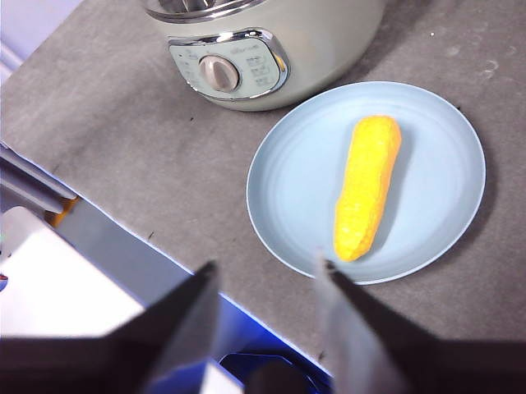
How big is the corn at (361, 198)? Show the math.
Real span ~ 12.6 cm
Opposite edges: (346, 260), (382, 116)
Span in pixels = sqrt((382 - 346)**2 + (260 - 116)**2) = 148 px
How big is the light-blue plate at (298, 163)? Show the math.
Real span ~ 19.8 cm
Opposite edges: (247, 183), (484, 183)
Span in pixels = 484 - 247 = 237 px
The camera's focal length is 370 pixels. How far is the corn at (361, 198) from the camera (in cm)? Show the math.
Distance = focal length * real span / span in pixels = 370 * 12.6 / 148 = 31.5 cm
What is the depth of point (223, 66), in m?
0.33
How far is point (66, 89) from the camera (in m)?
0.61
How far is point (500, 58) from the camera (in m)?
0.35
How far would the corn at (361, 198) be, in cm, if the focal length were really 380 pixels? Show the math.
Distance = focal length * real span / span in pixels = 380 * 12.6 / 148 = 32.4 cm
